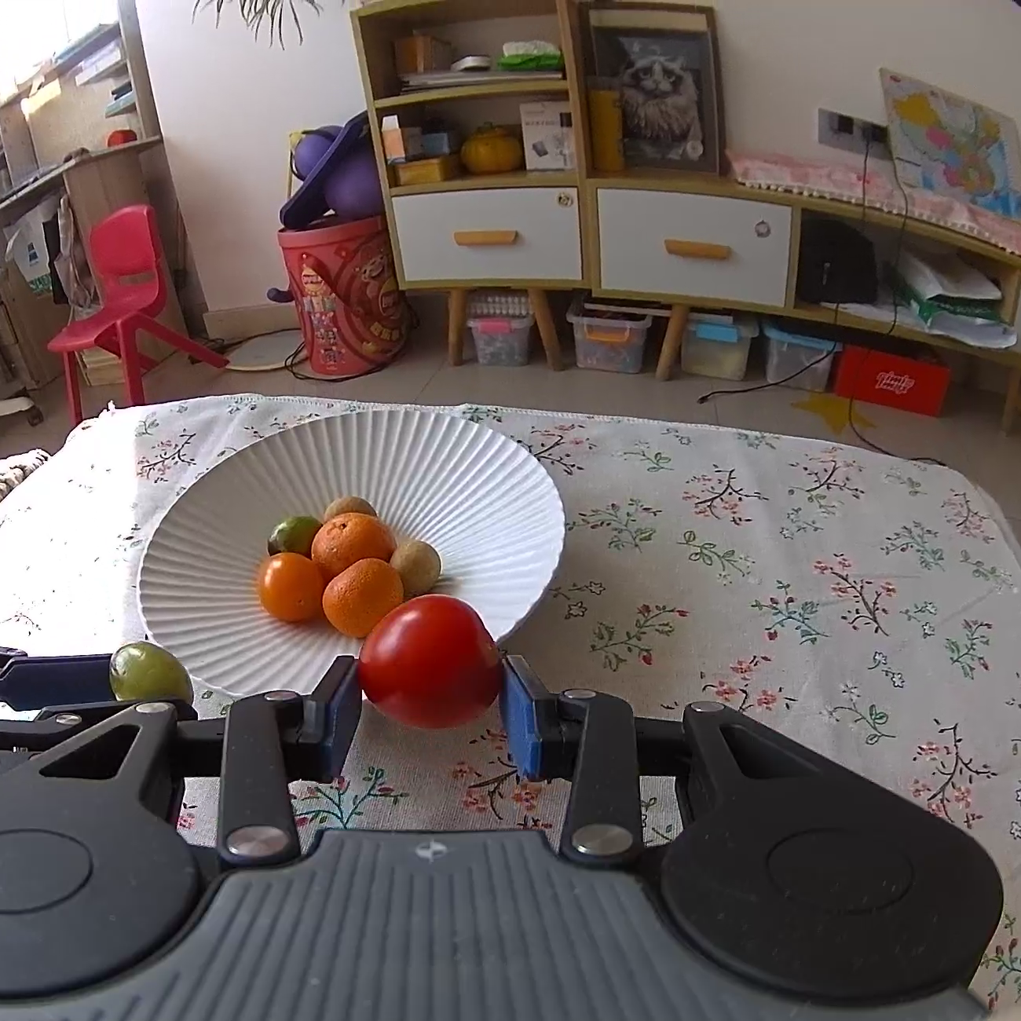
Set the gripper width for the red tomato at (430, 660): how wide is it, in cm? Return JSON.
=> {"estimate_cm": 3}
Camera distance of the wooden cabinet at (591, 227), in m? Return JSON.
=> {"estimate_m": 0.92}
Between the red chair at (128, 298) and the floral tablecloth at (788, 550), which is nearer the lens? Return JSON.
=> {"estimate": "floral tablecloth"}
